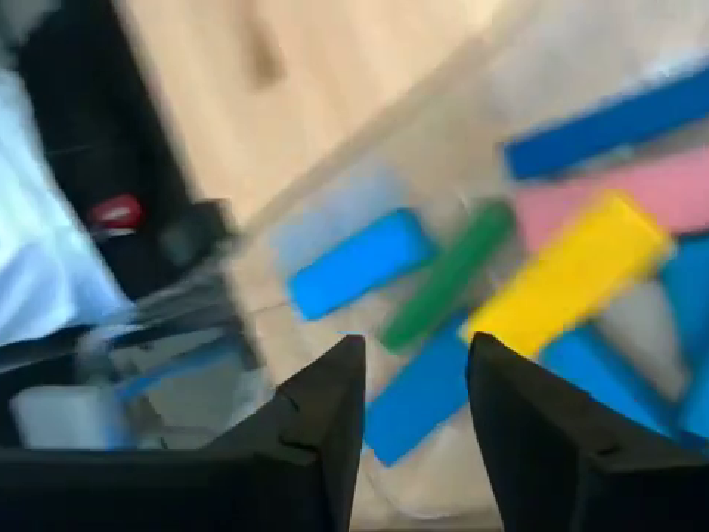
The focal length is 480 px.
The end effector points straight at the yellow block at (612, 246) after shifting 64 mm to the right and 9 mm up.
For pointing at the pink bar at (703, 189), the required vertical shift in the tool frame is up.
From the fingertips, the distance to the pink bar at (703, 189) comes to 104 mm.
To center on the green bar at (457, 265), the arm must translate right.
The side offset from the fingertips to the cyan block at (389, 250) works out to 6 mm to the left.
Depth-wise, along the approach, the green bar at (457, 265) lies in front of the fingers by 89 mm.
